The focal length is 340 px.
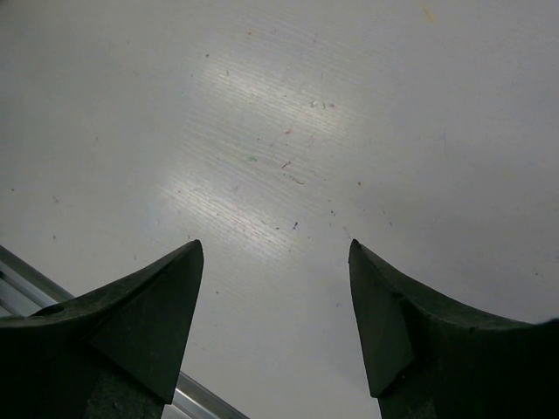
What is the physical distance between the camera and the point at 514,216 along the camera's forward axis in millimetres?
247

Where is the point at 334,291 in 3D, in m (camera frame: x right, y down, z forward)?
(0.040, 0.070, 0.286)

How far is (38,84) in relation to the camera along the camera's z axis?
0.362 metres

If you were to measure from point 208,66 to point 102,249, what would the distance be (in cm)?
21.0

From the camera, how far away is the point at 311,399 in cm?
29.6

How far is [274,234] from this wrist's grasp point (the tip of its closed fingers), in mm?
148

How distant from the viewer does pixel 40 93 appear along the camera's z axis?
0.362 metres

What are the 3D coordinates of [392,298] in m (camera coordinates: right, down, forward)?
(0.027, 0.023, 0.086)

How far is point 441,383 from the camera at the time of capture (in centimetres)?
6.1

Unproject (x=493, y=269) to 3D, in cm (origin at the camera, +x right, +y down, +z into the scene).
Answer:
(15.3, 4.6, 25.2)

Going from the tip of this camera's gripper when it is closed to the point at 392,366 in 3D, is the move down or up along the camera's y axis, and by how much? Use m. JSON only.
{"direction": "down", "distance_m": 0.021}

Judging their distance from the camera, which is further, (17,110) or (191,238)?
(17,110)

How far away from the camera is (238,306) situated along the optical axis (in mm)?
311

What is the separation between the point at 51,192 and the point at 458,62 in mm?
406

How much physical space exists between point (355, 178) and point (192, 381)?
0.245 meters

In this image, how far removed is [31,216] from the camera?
374 millimetres

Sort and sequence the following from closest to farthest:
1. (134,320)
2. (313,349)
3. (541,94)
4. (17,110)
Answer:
(134,320), (541,94), (313,349), (17,110)

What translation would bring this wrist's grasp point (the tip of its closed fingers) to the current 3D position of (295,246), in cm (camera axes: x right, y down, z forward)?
(1.3, 1.5, 14.4)

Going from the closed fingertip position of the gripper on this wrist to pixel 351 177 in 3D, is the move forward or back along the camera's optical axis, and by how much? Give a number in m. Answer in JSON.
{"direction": "forward", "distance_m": 0.128}

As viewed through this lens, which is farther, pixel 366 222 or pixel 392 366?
pixel 366 222

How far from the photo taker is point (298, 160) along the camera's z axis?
0.947 ft

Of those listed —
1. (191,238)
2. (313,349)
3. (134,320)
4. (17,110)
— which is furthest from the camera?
(17,110)

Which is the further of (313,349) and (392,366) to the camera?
(313,349)

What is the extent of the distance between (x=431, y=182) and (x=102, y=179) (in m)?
0.308

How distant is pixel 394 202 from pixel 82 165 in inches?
12.14

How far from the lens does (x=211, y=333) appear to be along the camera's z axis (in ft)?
1.047

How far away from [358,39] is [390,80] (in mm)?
42
